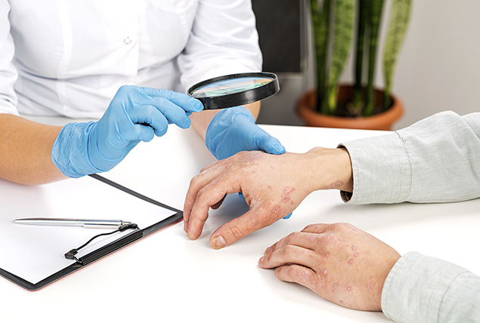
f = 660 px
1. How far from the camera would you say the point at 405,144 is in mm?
Roughly 817 mm from the viewpoint.
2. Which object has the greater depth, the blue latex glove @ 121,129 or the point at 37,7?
The point at 37,7 is further.
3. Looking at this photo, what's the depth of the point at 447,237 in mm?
Maybe 738 mm.
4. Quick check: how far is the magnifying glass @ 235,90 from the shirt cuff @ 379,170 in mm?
The distance is about 199 mm.
